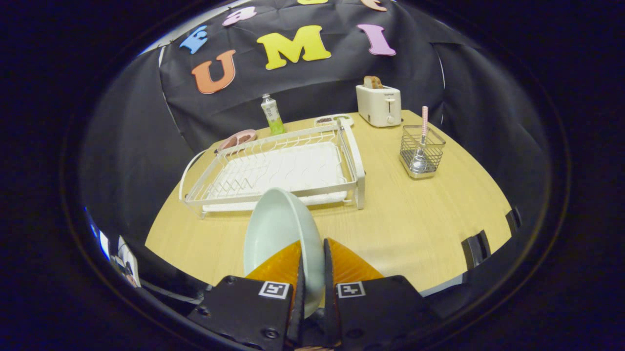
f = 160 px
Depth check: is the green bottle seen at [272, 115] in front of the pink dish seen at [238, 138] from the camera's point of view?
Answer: Yes.
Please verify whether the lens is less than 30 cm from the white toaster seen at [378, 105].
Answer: No.
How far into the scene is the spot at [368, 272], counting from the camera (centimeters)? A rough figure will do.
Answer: Approx. 8 cm.
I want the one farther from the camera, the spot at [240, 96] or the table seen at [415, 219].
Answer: The spot at [240, 96].
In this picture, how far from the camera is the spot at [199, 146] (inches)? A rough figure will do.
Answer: Approx. 32 in.
